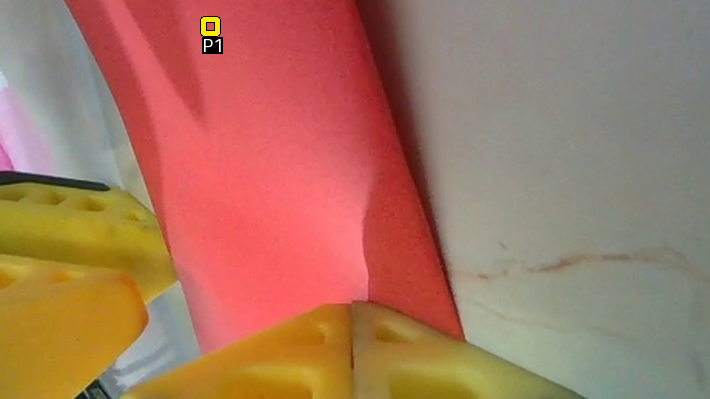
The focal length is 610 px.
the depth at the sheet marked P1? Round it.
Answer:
Around 10 cm
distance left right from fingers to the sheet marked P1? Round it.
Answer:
Left by 2 cm
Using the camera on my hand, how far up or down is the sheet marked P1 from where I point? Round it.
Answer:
Up by 4 cm
